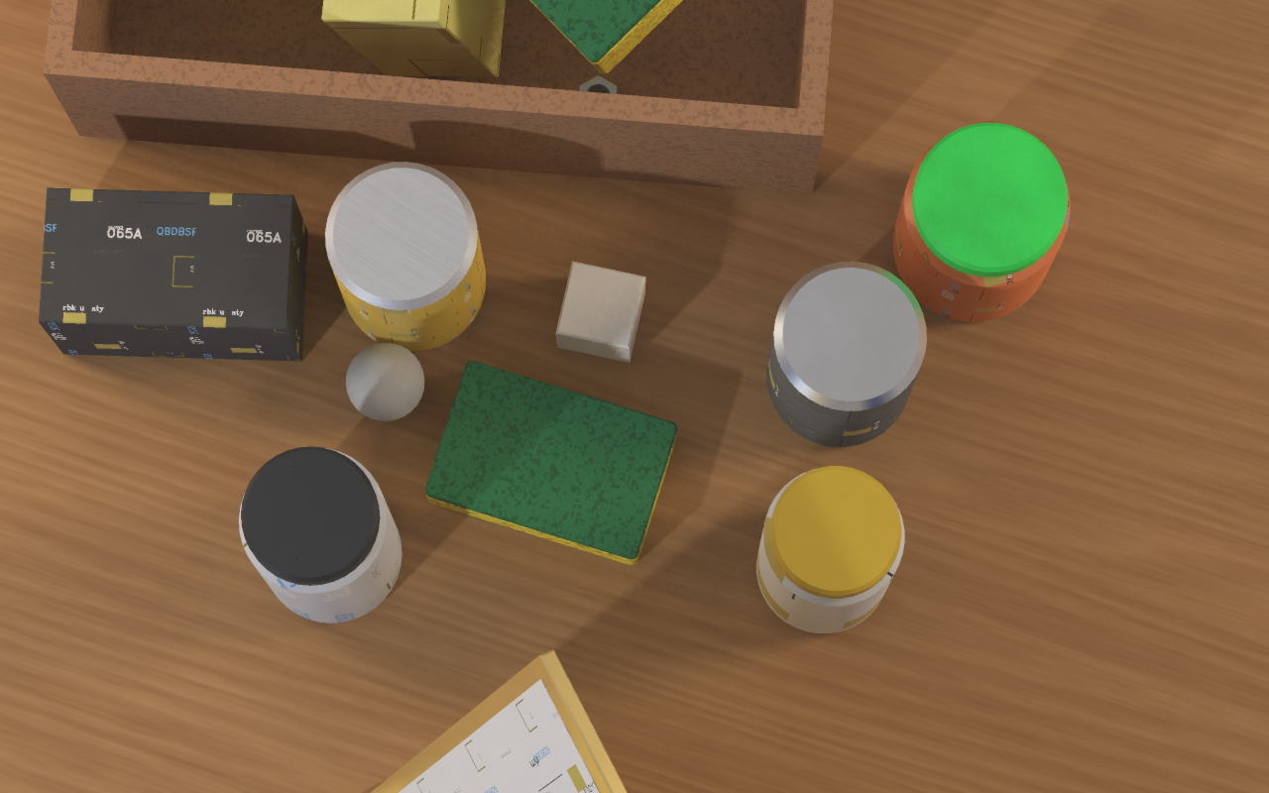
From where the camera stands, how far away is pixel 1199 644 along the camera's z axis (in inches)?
73.31

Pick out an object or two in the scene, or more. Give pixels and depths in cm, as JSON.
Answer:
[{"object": "box", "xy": [173, 274], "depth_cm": 181.4}, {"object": "can", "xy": [406, 255], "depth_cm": 178.7}]

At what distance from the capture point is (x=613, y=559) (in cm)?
186.7

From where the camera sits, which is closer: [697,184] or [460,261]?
[460,261]

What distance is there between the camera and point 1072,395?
1.886 meters

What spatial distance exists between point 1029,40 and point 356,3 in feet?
1.174

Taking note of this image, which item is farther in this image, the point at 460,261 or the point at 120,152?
the point at 120,152

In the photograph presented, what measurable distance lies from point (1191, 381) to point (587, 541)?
0.321m

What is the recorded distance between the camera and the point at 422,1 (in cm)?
180.8

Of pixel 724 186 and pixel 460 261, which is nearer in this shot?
pixel 460 261

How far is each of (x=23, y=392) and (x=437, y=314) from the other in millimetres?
230

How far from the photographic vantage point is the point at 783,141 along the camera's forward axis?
1.803 m

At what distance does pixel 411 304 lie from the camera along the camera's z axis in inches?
70.26

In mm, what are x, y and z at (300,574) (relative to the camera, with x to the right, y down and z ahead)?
(-156, 83, 1728)

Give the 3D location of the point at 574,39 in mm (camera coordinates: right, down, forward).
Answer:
(-29, -174, 1801)

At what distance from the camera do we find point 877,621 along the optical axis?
1865 mm

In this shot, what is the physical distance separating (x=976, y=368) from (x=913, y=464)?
6.0 cm

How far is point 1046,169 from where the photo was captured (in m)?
1.794
